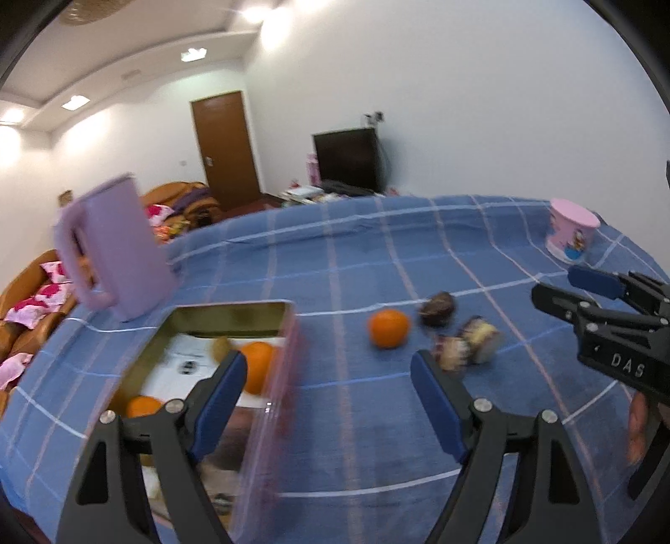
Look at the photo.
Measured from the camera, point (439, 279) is 296 millimetres away.
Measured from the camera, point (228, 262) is 394 millimetres away.
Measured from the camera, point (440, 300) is 231 millimetres away.
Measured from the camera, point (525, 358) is 174 millimetres away.
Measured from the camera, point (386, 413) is 167 millimetres away.
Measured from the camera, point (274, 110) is 2644 millimetres away.
